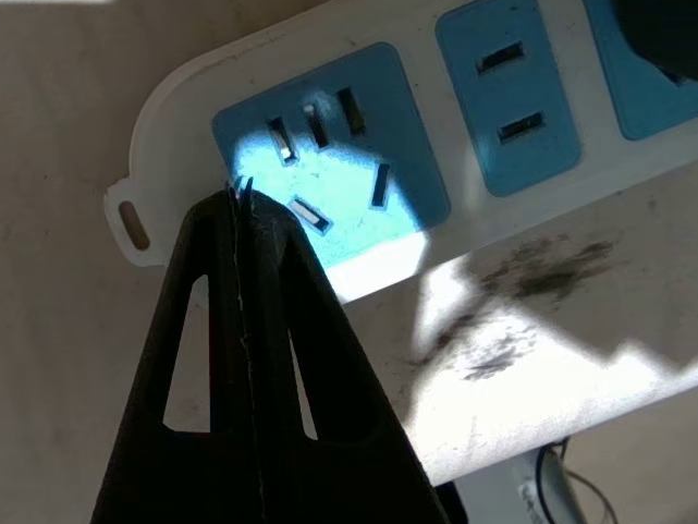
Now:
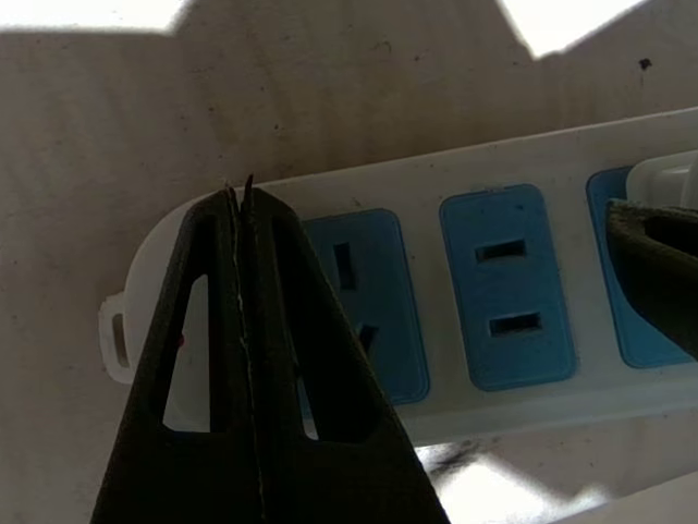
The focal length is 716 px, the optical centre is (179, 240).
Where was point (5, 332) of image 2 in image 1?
[37, 248]
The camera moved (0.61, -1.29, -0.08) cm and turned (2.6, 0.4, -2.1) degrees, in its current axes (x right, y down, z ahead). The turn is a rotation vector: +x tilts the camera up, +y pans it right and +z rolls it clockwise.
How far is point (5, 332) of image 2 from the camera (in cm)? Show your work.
Match in image 1: (37, 248)
Lens distortion: small
With the camera's turn undone = (37, 248) rotated by (-2.6, -0.4, 2.1) degrees = (31, 275)
Parallax in y = 275 - 332 = -57 px
Pixels from centre = 275 - 240 = 35 px
Depth = (focal length * move down - pixels from centre * move ahead) / parallax = (716 * (-1.29) - 35 * (-0.08)) / (-57) = (-923.64 - (-2.8)) / (-57) = -920.84 / (-57) = 16.2 cm
